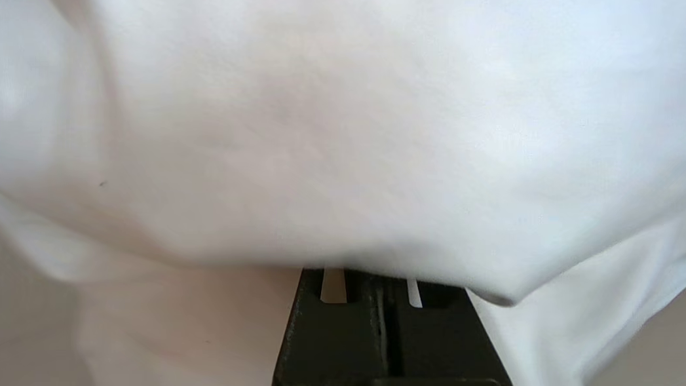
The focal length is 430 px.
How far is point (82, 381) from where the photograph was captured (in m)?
0.663

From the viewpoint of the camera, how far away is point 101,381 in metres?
0.665

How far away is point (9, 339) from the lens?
68.1 cm

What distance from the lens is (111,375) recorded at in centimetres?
67.2

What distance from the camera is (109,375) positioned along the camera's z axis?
2.204ft

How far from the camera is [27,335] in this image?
689 millimetres
